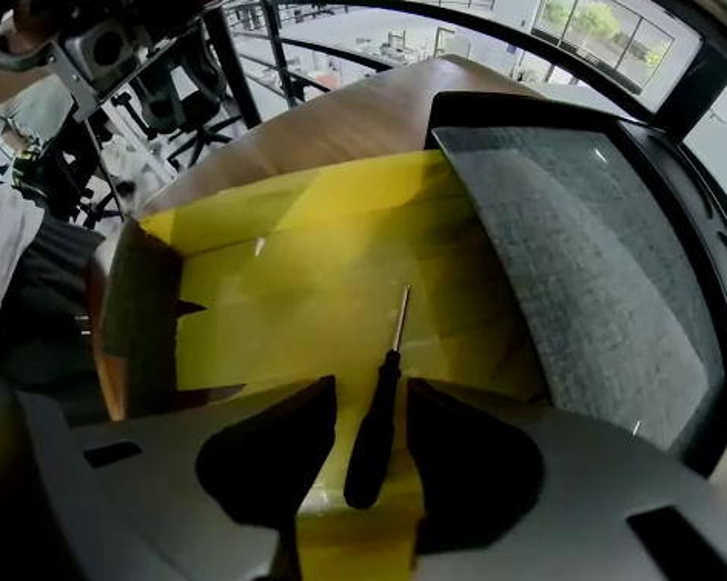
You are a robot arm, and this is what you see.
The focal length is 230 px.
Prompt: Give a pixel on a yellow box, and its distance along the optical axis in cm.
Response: 274,259, 14.5 centimetres

